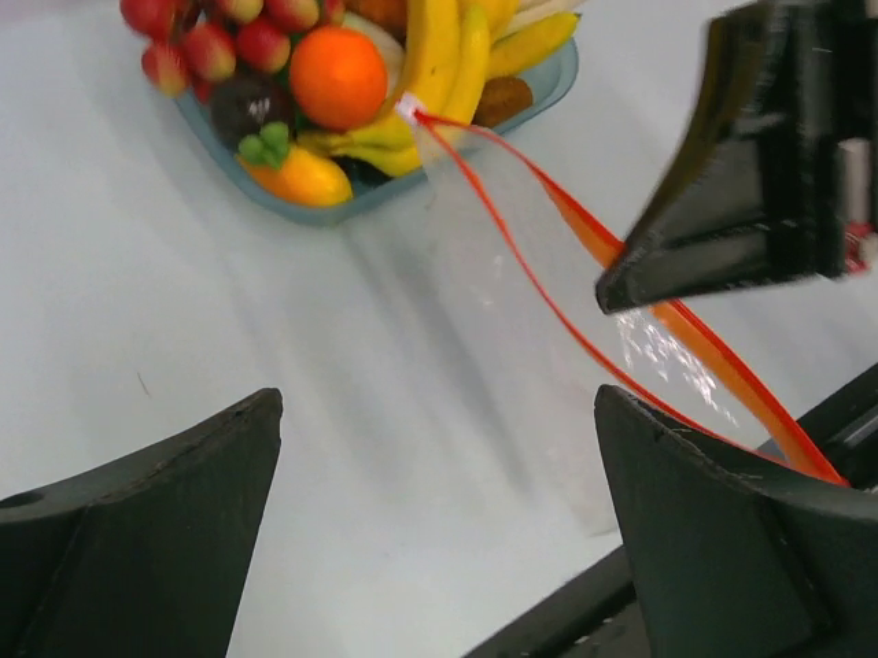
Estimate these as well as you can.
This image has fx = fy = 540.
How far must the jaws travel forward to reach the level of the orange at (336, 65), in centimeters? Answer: 33.2 cm
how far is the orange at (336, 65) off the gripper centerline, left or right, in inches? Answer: Left 3.1 in
